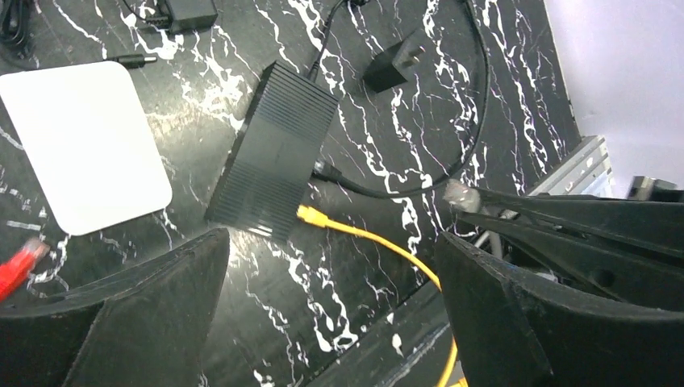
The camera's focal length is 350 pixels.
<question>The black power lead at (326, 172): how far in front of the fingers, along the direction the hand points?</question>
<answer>Approx. 14.0cm.</answer>
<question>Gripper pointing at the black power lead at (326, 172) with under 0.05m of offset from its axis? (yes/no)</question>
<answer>No.</answer>
